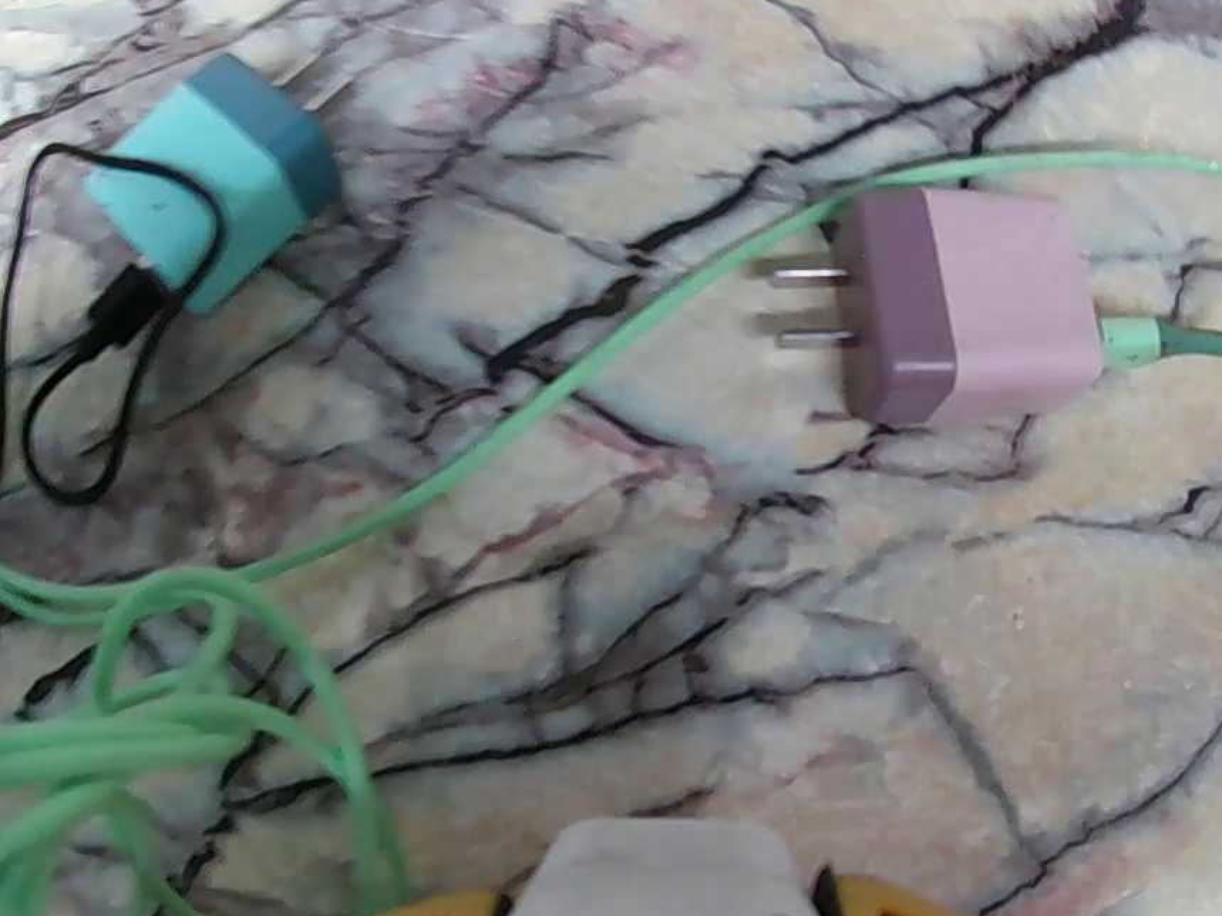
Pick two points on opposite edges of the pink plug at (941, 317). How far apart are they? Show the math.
Physical size ≈ 4.3 cm
Opposite edges: (931, 189), (950, 419)
Apparent size = √((950 - 931)² + (419 - 189)²) = 231 px
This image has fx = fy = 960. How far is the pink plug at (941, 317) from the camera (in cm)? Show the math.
Depth = focal length · physical size / apparent size = 960 · 4.3 / 231 = 17.9 cm
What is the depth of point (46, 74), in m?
0.222
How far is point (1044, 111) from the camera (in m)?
0.215
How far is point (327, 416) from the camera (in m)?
0.186
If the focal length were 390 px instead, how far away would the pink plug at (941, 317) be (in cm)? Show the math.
Depth = focal length · physical size / apparent size = 390 · 4.3 / 231 = 7.3 cm
